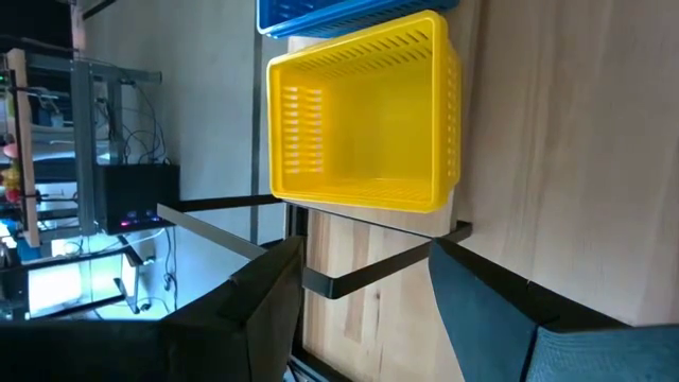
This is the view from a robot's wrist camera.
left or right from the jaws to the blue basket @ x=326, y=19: left
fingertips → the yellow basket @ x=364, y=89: 22.7 cm
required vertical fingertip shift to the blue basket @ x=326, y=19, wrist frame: 9.2 cm up
